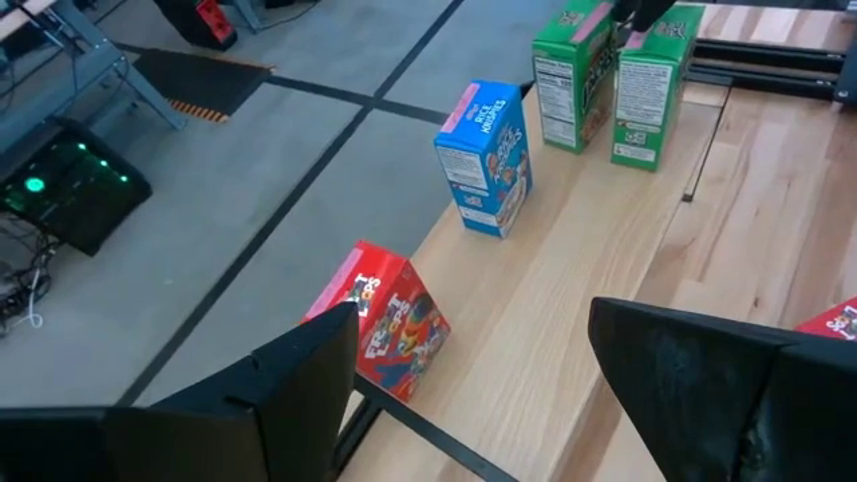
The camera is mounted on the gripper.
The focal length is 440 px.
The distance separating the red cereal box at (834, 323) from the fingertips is 37 cm.
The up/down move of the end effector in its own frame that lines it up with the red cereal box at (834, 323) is 11 cm down.
